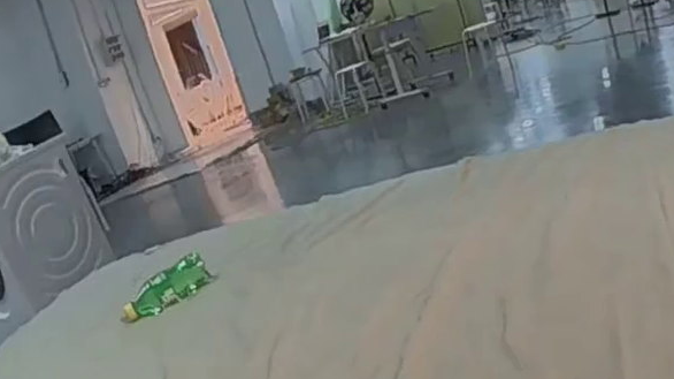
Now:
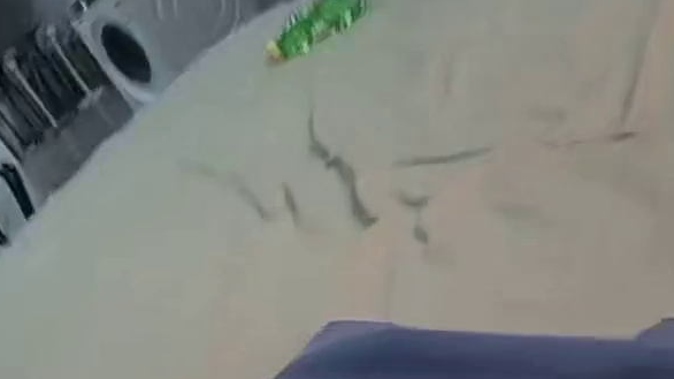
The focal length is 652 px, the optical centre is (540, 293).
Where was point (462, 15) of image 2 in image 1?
[284, 302]
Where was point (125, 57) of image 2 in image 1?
out of view
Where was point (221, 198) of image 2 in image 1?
out of view
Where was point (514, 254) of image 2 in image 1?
out of view
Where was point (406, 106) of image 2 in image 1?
out of view
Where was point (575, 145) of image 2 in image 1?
out of view
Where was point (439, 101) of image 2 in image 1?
out of view
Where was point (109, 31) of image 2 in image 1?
out of view
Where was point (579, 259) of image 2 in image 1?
out of view
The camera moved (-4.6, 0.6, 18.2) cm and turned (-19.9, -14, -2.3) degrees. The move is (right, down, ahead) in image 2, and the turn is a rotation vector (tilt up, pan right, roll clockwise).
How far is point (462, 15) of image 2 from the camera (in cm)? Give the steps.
Match in image 1: (284, 302)
Lens distortion: too large to triangulate
Estimated depth ≈ 65.2 cm
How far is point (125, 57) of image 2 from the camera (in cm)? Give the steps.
Match in image 1: out of view, so can't triangulate
Estimated depth ≈ 243.5 cm
